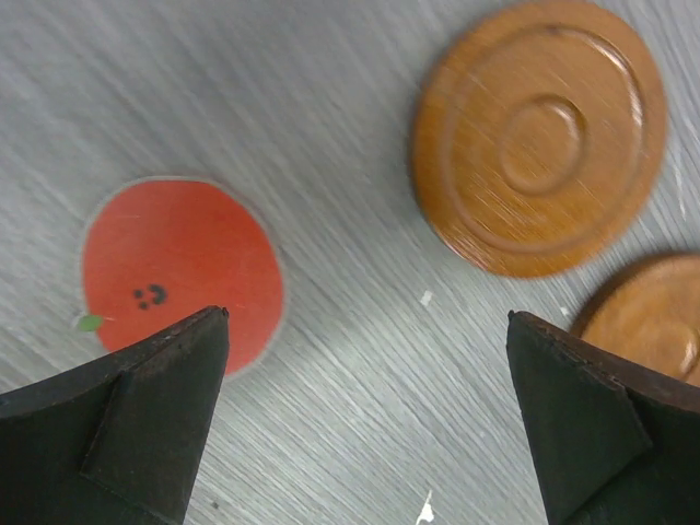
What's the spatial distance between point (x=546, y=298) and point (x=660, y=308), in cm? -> About 5.6 cm apart.
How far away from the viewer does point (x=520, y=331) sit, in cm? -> Depth: 13.6 cm.
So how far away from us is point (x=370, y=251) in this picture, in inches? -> Close to 7.8 in.
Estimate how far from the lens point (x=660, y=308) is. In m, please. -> It's 0.216 m away.
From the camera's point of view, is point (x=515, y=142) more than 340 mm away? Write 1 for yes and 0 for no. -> 0
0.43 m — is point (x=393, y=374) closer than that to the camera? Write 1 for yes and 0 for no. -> 1
